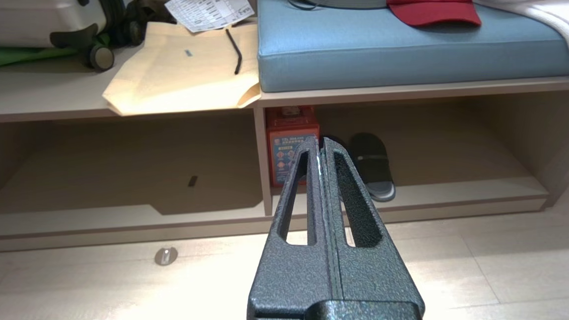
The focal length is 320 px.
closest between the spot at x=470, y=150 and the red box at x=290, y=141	the red box at x=290, y=141
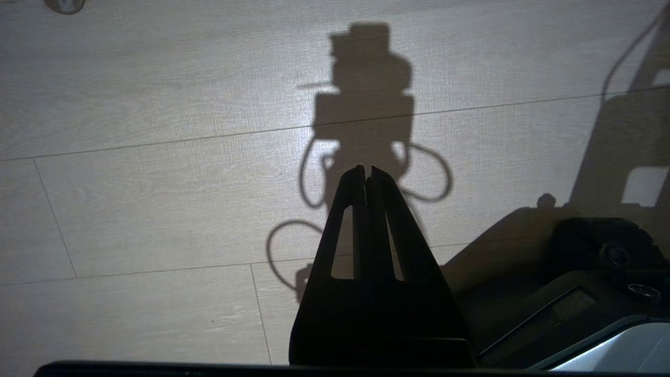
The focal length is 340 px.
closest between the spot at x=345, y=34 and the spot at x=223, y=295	the spot at x=345, y=34
